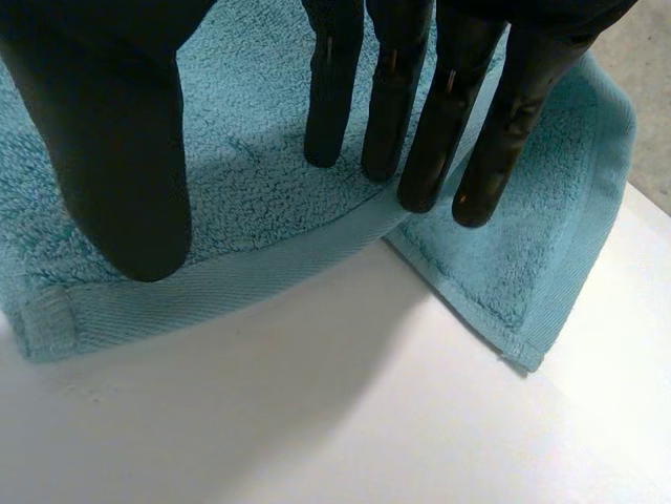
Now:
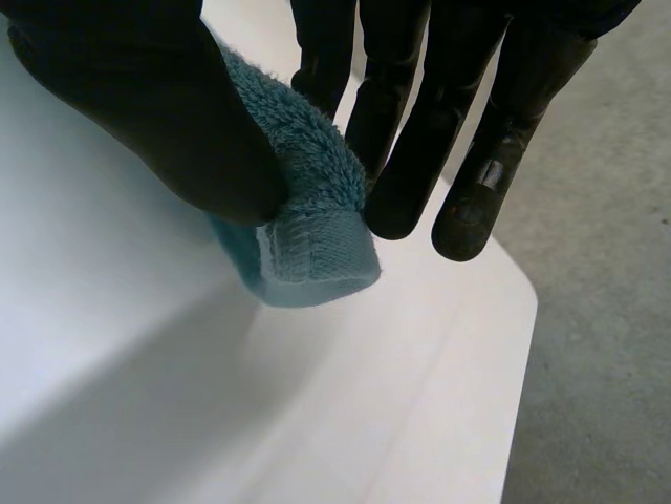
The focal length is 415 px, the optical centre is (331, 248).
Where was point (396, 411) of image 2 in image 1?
out of view
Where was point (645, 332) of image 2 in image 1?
out of view
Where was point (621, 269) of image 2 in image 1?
out of view
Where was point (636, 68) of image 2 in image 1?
out of view
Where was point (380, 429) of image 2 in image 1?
out of view
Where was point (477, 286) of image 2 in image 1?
out of view
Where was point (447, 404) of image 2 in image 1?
out of view
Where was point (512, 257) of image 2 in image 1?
out of view
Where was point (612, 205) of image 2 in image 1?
out of view
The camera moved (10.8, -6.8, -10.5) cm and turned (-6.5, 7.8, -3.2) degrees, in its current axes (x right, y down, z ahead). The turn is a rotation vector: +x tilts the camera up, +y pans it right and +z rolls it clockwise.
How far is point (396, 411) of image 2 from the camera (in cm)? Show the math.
Same point in image 1: out of view, so can't triangulate
Depth by eye ≈ 36.8 cm
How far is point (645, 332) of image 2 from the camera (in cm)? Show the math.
Same point in image 1: out of view, so can't triangulate
Depth by eye ≈ 66.5 cm
